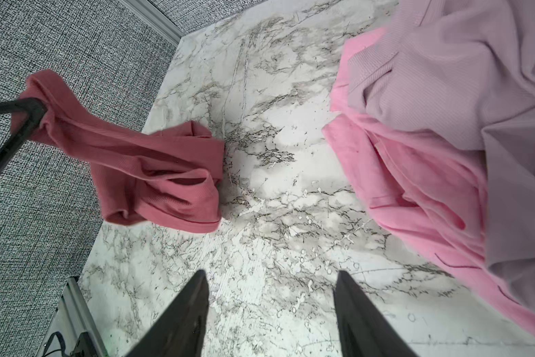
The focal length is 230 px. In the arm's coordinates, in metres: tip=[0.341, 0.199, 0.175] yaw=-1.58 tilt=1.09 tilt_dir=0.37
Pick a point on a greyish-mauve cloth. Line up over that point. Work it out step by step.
Greyish-mauve cloth: at (485, 68)
Going straight down, the gripper lands at: (373, 284)
Gap right in the image ≈ 0.112 m
Gap up in the image ≈ 0.109 m
Image right, in the arm's axes = (cos(yaw), sin(yaw)) = (cos(-1.58), sin(-1.58)) = (-0.009, -1.000)
Image up, in the arm's axes = (-sin(yaw), cos(yaw)) = (1.000, -0.009)
Move = gap right · image right + gap up · image up = 0.112 · (-0.009, -1.000) + 0.109 · (1.000, -0.009) = (0.108, -0.113) m
New position = tip + move = (0.341, 0.199) + (0.108, -0.113) = (0.449, 0.086) m
Distance to move = √(0.108² + (-0.113)²) = 0.156 m
Lined up before the move (within 0.02 m)? 0.156 ≥ 0.02, so no
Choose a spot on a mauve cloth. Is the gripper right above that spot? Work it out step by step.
Mauve cloth: at (157, 173)
Going straight down, the gripper lands at: (373, 284)
Gap right in the image ≈ -0.205 m
Gap up in the image ≈ 0.117 m
Image right, in the arm's axes = (cos(yaw), sin(yaw)) = (cos(-1.58), sin(-1.58)) = (-0.009, -1.000)
Image up, in the arm's axes = (-sin(yaw), cos(yaw)) = (1.000, -0.009)
Move = gap right · image right + gap up · image up = -0.205 · (-0.009, -1.000) + 0.117 · (1.000, -0.009) = (0.119, 0.204) m
New position = tip + move = (0.341, 0.199) + (0.119, 0.204) = (0.460, 0.403) m
Distance to move = √(0.119² + 0.204²) = 0.236 m
Lined up (within 0.02 m)? 0.236 ≥ 0.02, so no
